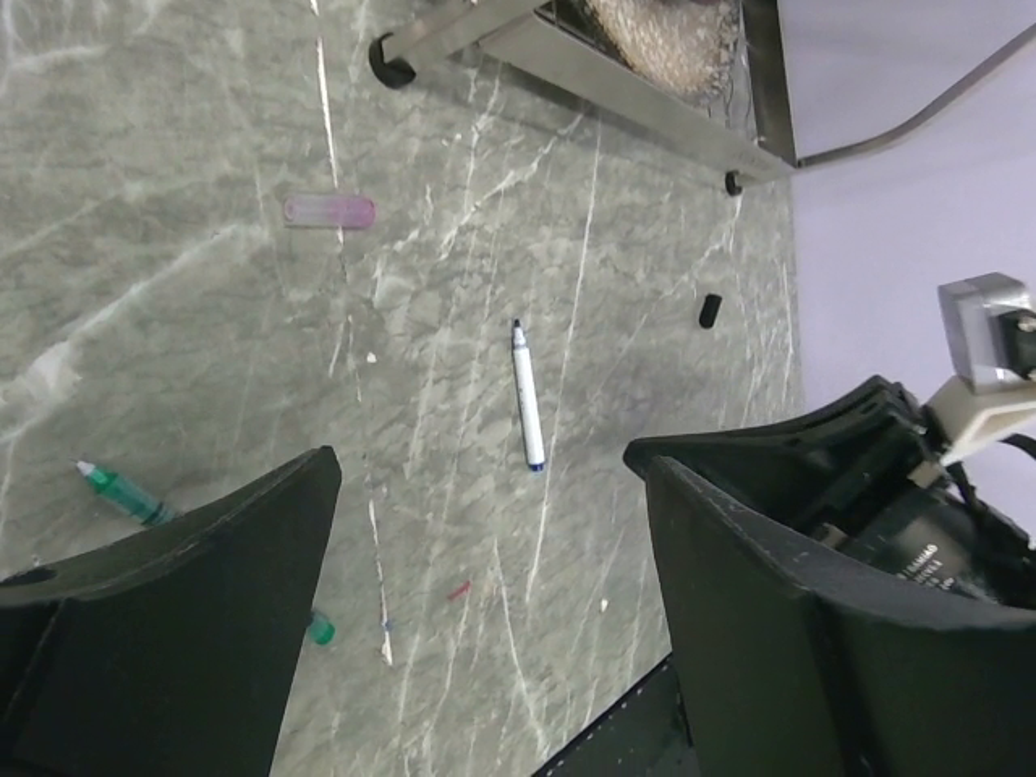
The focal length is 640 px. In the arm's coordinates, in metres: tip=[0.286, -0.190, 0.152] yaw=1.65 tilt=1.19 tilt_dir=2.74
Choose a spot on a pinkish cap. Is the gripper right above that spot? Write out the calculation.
Pinkish cap: at (327, 212)
Going straight down, the gripper lands at: (227, 456)
Error right in the picture: about 0.029 m
Error up in the picture: about 0.100 m
Picture right, in the arm's axes = (cos(yaw), sin(yaw)) = (cos(1.65), sin(1.65)) = (-0.079, 0.997)
Picture up, in the arm's axes = (-sin(yaw), cos(yaw)) = (-0.997, -0.079)
Move = error right * picture right + error up * picture up = 0.029 * (-0.079, 0.997) + 0.100 * (-0.997, -0.079) = (-0.102, 0.021) m
Goal = tip + move = (0.286, -0.190) + (-0.102, 0.021) = (0.184, -0.169) m
Length of the move = sqrt((-0.102)^2 + 0.021^2) = 0.104 m
Lined up (within 0.02 m)? 0.104 >= 0.02, so no
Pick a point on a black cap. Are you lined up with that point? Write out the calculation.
Black cap: at (711, 309)
Going straight down, the gripper lands at: (227, 456)
Error right in the picture: about 0.395 m
Error up in the picture: about 0.123 m
Picture right, in the arm's axes = (cos(yaw), sin(yaw)) = (cos(1.65), sin(1.65)) = (-0.079, 0.997)
Picture up, in the arm's axes = (-sin(yaw), cos(yaw)) = (-0.997, -0.079)
Move = error right * picture right + error up * picture up = 0.395 * (-0.079, 0.997) + 0.123 * (-0.997, -0.079) = (-0.154, 0.384) m
Goal = tip + move = (0.286, -0.190) + (-0.154, 0.384) = (0.132, 0.194) m
Length of the move = sqrt((-0.154)^2 + 0.384^2) = 0.414 m
Lined up (within 0.02 m)? 0.414 >= 0.02, so no
